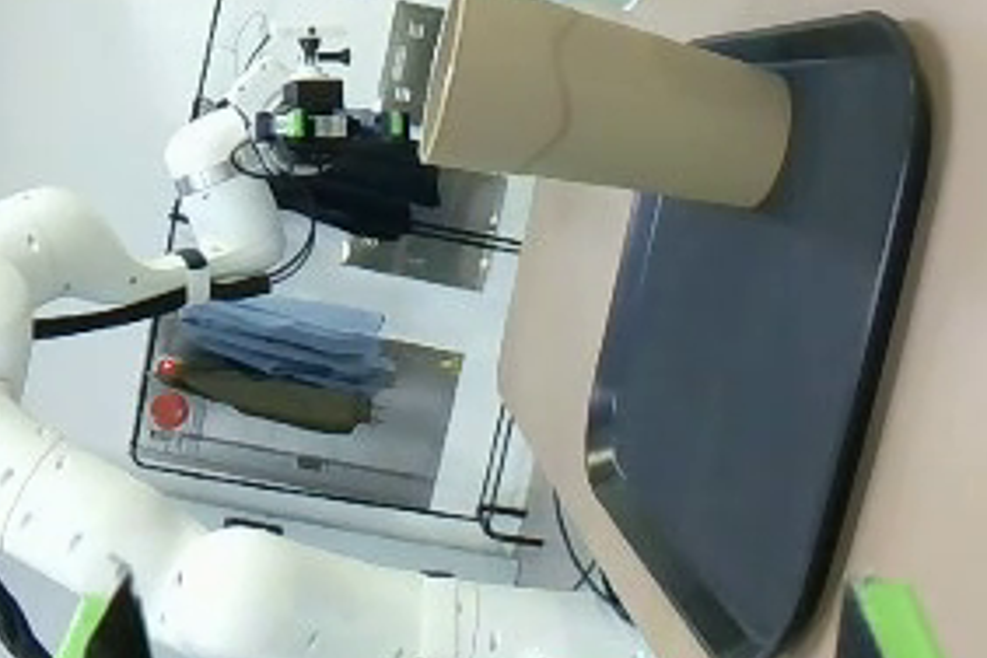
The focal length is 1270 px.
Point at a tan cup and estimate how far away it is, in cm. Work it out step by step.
Location: (551, 89)
Endpoints: (599, 184), (620, 24)
Span in the image = sqrt((620 - 599)**2 + (184 - 24)**2) = 161 px
Real span ~ 7.1 cm
Distance from the camera = focal length * real span / span in the image = 1270 * 7.1 / 161 = 56.0 cm
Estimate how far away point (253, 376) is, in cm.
412.0
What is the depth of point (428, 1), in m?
4.31
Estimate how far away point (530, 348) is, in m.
1.05
